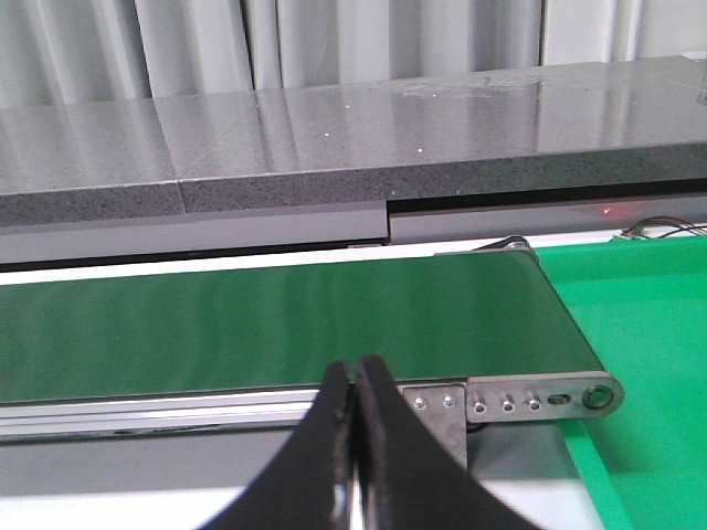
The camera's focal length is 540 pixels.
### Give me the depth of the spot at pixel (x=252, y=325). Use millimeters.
~362 millimeters.

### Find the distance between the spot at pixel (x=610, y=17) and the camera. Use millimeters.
~1073 millimeters.

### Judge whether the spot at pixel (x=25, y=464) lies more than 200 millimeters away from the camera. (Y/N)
Y.

